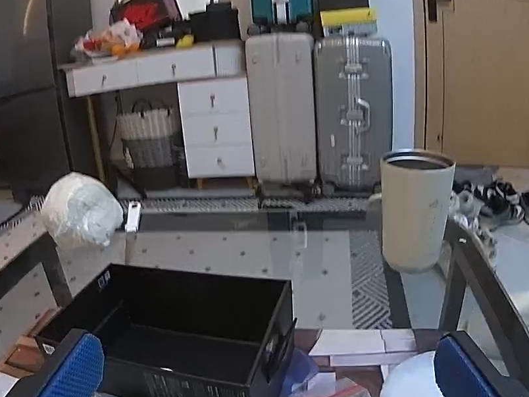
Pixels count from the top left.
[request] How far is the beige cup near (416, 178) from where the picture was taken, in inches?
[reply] 15.3
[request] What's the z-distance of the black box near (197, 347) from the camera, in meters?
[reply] 0.348
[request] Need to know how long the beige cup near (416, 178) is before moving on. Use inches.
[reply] 5.5
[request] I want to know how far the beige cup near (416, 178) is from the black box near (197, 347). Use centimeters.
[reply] 26.7
